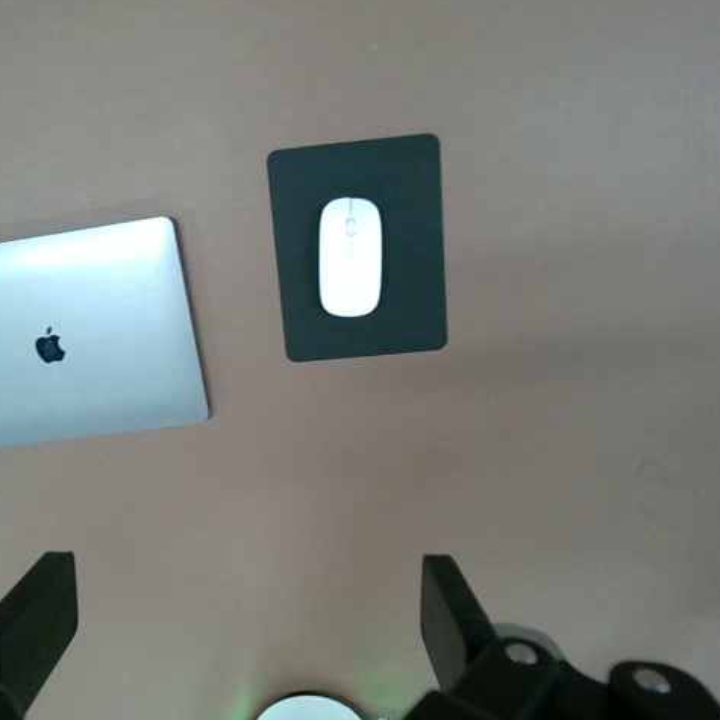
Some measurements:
Figure out whether the white mouse lies left or right of the hand. Answer: right
How far forward is the white mouse, measured from the fingertips along where the gripper points? Answer: about 39.7 centimeters
